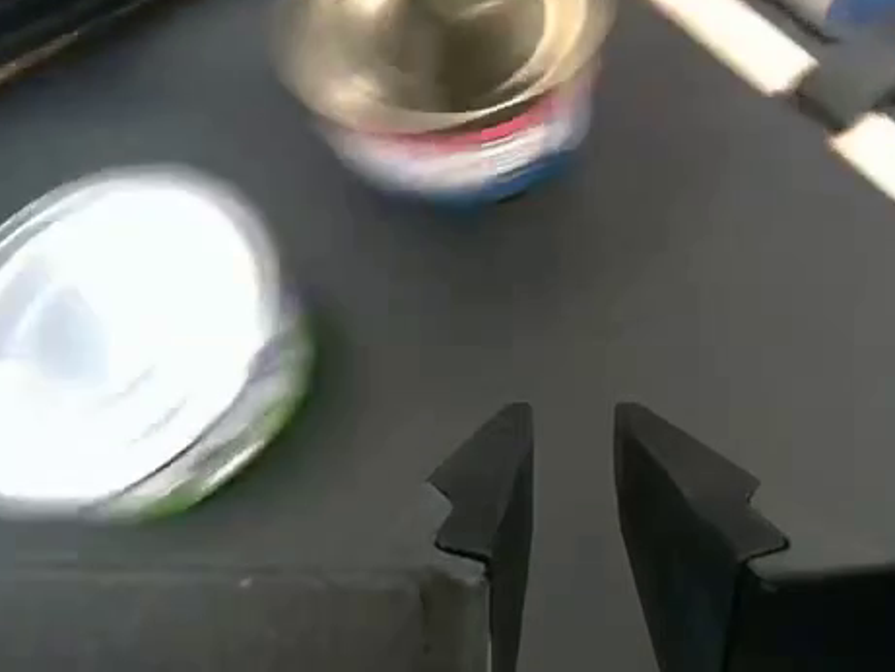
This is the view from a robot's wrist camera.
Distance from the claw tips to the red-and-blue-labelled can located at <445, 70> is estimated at 4 in.
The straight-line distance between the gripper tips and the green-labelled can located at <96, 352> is 5 in.
